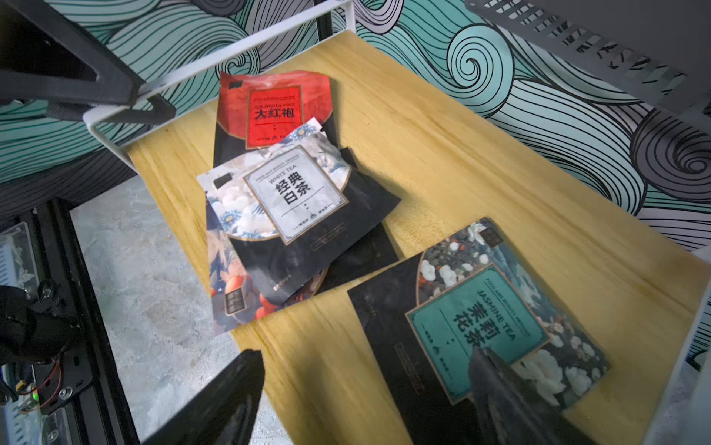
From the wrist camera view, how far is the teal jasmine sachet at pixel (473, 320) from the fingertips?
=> About 5.5 centimeters from the teal jasmine sachet at pixel (473, 320).
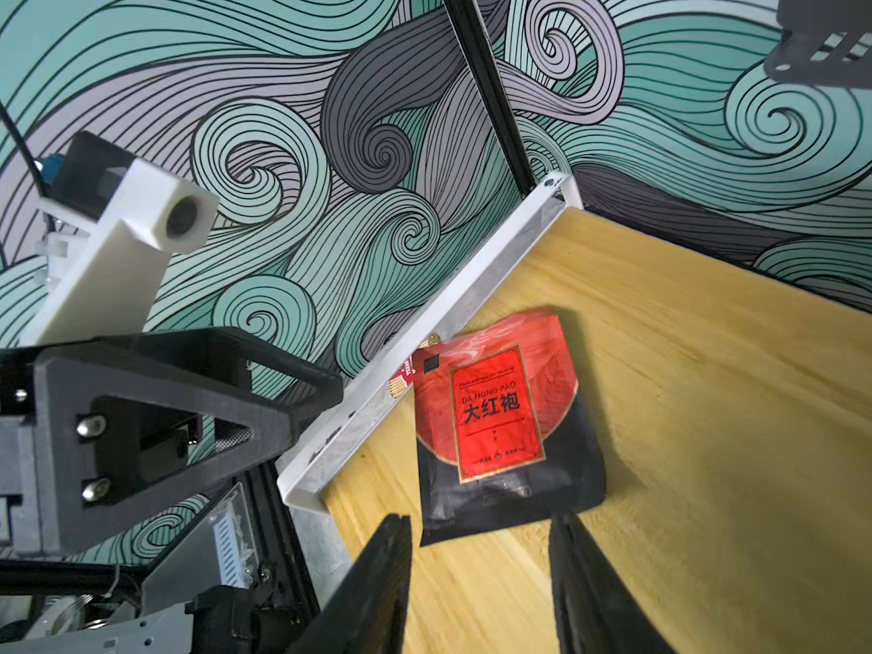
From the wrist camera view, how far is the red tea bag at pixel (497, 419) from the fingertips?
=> About 6.7 centimeters from the red tea bag at pixel (497, 419).
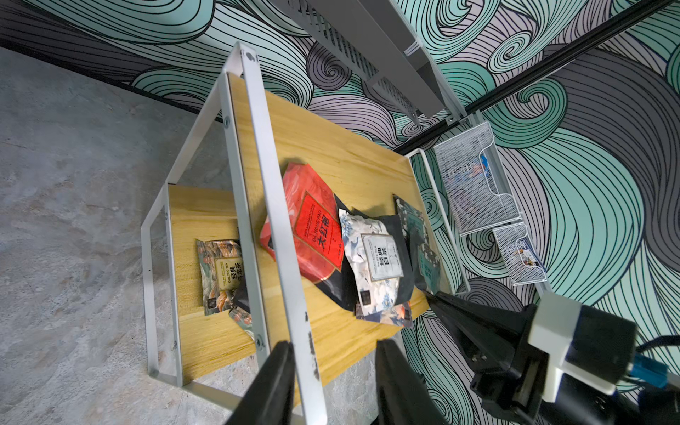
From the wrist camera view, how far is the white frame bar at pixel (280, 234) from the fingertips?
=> About 5.7 centimeters from the white frame bar at pixel (280, 234).
